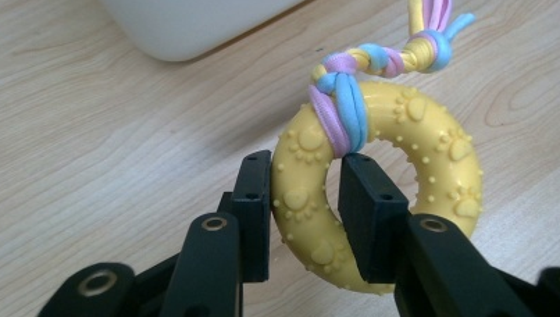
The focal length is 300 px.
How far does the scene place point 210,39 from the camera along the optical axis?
0.196m

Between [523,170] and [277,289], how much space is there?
0.172 meters

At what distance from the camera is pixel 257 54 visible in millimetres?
215

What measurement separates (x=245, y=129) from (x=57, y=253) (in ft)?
0.441

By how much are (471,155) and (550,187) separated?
0.531 ft

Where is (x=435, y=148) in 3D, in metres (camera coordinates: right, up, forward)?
(0.042, 0.003, 0.081)

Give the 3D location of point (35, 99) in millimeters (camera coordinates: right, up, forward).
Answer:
(-167, 40, 203)

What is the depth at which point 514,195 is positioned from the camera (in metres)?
0.188

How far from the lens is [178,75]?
0.209 meters

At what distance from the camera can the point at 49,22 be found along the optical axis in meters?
0.220

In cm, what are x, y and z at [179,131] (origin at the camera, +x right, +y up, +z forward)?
(-6.6, 1.8, 19.8)

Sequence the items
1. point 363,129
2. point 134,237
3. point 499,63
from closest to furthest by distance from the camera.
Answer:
point 363,129
point 134,237
point 499,63

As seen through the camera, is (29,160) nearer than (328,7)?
Yes

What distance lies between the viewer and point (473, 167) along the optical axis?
81 mm

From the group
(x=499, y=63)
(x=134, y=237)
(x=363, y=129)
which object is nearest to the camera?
(x=363, y=129)

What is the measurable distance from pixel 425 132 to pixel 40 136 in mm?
228

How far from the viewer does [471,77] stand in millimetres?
211

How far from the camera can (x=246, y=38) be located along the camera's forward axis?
218 millimetres

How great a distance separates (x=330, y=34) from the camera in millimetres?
220

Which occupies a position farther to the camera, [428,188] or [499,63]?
[499,63]

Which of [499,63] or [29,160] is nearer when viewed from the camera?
[29,160]

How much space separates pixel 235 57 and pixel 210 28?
30 millimetres

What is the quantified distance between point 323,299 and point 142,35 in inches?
7.35
